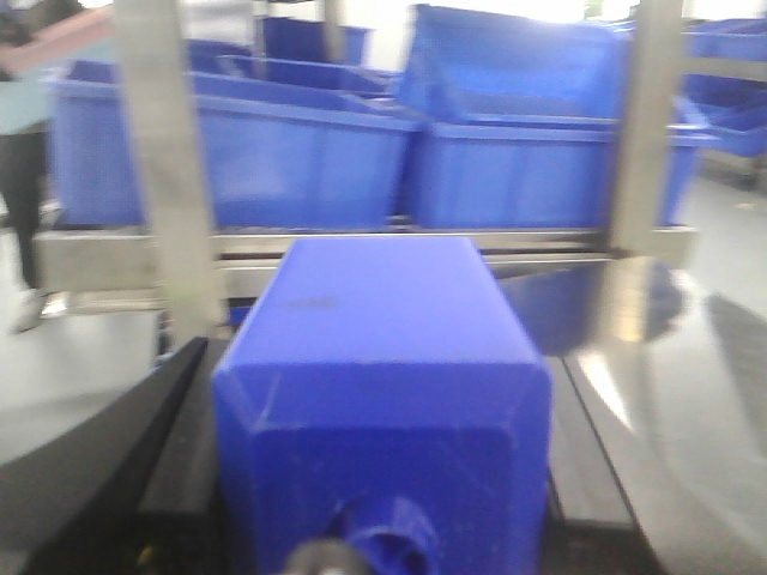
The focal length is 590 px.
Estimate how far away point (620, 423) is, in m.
0.09
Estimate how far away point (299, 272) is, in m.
0.11
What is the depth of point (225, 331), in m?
0.69
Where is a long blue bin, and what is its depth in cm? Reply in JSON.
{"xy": [381, 386], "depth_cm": 7.4}
